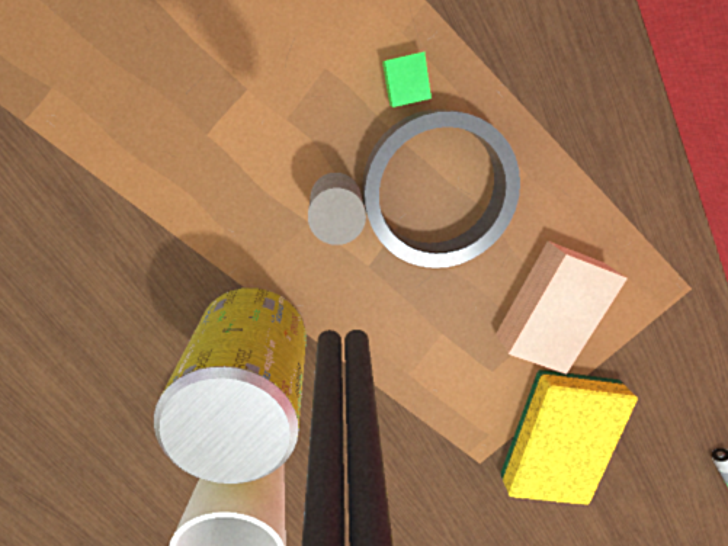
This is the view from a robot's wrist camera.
Q1. Please report the distance between the lens and the sponge seen at (565, 436). [cm]
A1. 37.6 cm.

Q2. The cup seen at (231, 540) and the can seen at (236, 389): which one is nearer to the camera?
A2. The can.

Q3. How far off is the cylinder seen at (336, 209) from whoever took this picture in cm?
A3. 28.0 cm.

Q4. In terms of depth, which comes first from the camera: the spot at pixel (25, 143) or the spot at pixel (262, 445)?
A4. The spot at pixel (262, 445).

Q5. Estimate depth: the block seen at (407, 79). [cm]
A5. 29.0 cm.

